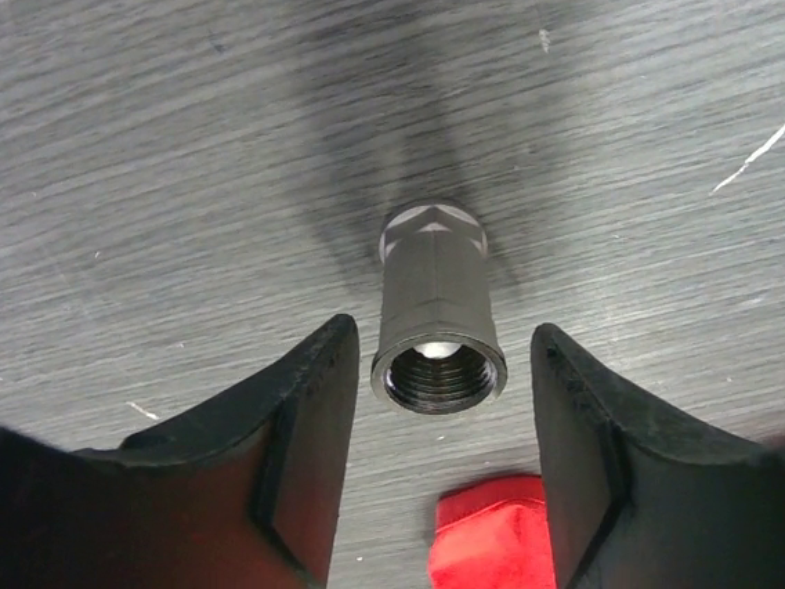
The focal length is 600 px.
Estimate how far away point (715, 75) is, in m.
0.120
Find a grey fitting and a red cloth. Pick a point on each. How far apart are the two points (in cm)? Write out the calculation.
Grey fitting: at (440, 368), depth ≈ 12.2 cm
Red cloth: at (492, 548), depth ≈ 21.0 cm
Difference across the image ≈ 8.1 cm
Depth difference = 21.0 − 12.2 = 8.8 cm
Total distance = √(difference across the image² + depth difference²) = √(8.1² + 8.8²) = 12.0 cm
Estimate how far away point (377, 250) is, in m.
0.147
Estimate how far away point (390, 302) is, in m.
0.120
